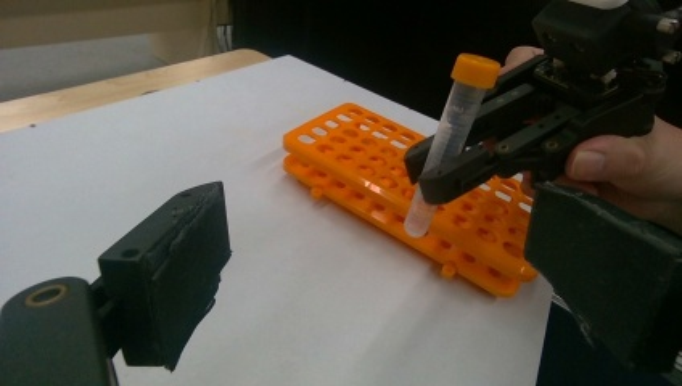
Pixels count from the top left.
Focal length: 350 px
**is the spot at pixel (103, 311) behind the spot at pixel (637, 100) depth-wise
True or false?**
False.

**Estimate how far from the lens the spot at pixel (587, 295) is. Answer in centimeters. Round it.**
8 cm.

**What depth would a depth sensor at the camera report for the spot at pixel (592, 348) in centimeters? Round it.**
27 cm.

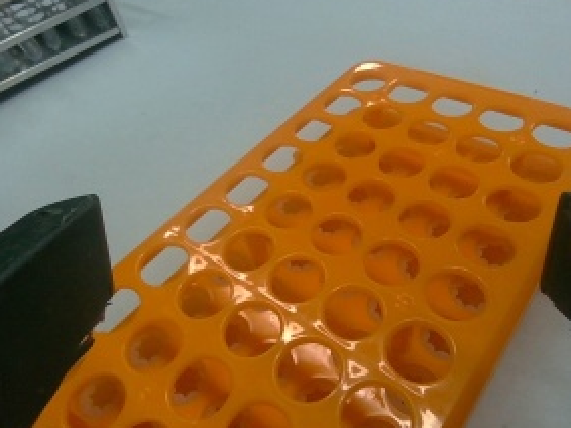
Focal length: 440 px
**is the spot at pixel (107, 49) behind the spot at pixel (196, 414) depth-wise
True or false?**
True.

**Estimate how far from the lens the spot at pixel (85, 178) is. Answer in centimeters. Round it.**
28 cm.

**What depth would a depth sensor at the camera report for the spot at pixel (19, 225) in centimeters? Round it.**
8 cm.

